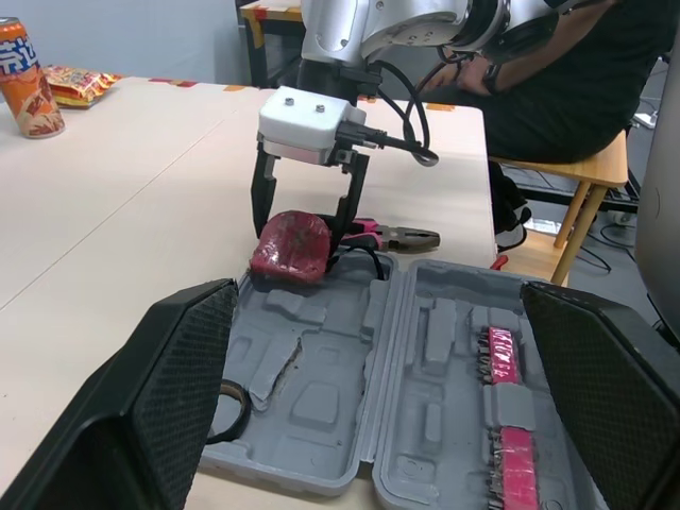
Which is closest to the camera between the spot at (x=504, y=37) and the spot at (x=656, y=181)?
Answer:
The spot at (x=656, y=181) is closest.
Estimate how far from the lens the spot at (x=328, y=392) is.
Answer:
Estimated at 26.9 cm.
Straight-line distance, the spot at (x=328, y=392) to the spot at (x=356, y=261)?
Answer:
Around 13.1 cm, point to point.
between the spot at (x=305, y=296) and the spot at (x=487, y=75) which is further from camera
Answer:
The spot at (x=487, y=75), by depth.
What's the straight distance from the spot at (x=504, y=37) over to the spot at (x=185, y=249)?
Answer:
The distance is about 32.9 cm.
How far away does the spot at (x=356, y=261) sit from the point where this was shot?
Answer:
Maybe 36.9 cm.
Checking: how far is the spot at (x=185, y=249) from my camera right now?
Answer:
Approximately 39.5 cm.
